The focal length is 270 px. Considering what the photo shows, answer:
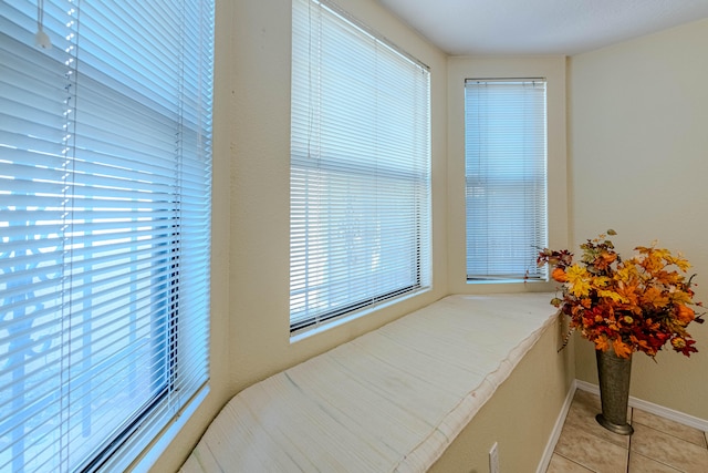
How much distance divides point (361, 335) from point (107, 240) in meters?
1.06

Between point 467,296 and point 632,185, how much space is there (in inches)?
50.1

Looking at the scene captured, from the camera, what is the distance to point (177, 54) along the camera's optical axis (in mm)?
653

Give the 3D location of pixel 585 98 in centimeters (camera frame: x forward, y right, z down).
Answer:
(192, 164, -98)

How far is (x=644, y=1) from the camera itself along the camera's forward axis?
1.41 metres

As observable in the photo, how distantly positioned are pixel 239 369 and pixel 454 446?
686mm

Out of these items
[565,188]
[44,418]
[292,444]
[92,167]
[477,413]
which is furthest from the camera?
[565,188]

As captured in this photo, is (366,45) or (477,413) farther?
(366,45)

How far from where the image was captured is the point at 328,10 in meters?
1.19

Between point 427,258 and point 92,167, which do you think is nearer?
point 92,167

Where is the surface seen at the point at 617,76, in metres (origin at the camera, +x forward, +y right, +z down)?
(1.81, 1.76, -1.06)

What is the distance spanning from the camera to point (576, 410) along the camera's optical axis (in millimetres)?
1759

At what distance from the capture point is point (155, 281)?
0.62m

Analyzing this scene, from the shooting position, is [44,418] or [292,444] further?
[292,444]

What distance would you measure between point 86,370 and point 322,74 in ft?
3.95

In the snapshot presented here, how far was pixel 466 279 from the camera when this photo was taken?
199 cm

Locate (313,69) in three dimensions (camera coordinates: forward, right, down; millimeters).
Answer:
(1132, -169, -698)

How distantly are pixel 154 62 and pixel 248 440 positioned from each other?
0.92 m

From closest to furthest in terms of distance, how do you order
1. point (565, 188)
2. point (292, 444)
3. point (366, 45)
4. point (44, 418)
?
point (44, 418) → point (292, 444) → point (366, 45) → point (565, 188)

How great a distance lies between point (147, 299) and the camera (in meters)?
0.60

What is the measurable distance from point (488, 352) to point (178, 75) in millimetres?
1406

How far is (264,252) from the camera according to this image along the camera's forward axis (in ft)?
3.15

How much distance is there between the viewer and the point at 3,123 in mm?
331
